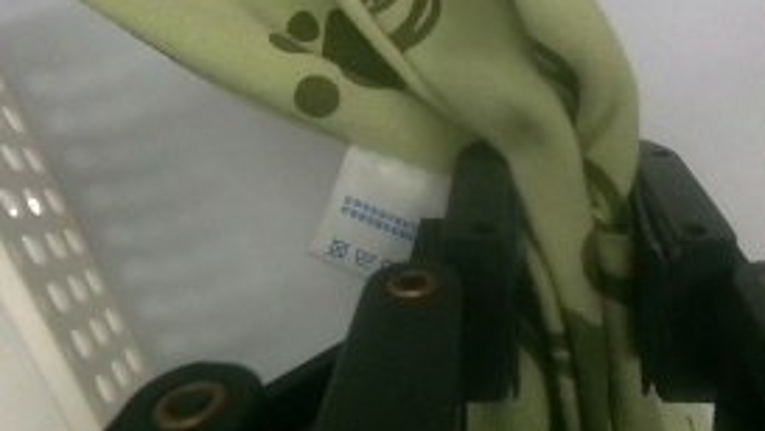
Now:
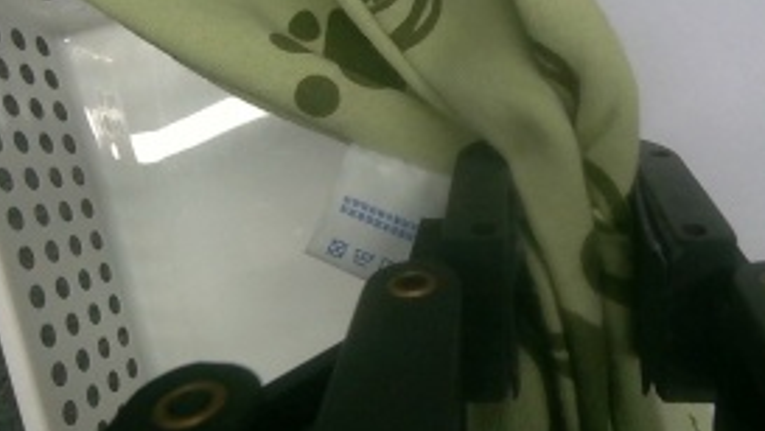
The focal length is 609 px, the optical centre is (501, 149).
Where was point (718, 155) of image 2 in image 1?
hidden
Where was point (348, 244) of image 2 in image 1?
moved
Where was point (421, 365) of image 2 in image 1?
on the gripper
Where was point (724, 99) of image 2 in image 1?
hidden
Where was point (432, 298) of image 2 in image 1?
on the gripper
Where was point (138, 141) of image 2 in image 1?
out of view
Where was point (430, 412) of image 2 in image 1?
on the gripper
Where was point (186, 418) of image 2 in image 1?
on the gripper
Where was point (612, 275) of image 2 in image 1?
moved
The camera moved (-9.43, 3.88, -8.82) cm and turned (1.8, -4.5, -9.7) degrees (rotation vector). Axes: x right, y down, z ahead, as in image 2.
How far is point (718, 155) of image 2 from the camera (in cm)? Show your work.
In image 1: hidden, so can't triangulate
Depth ≈ 33.7 cm
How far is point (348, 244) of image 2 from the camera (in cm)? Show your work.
In image 1: it moved, so can't triangulate
Depth ≈ 11.9 cm
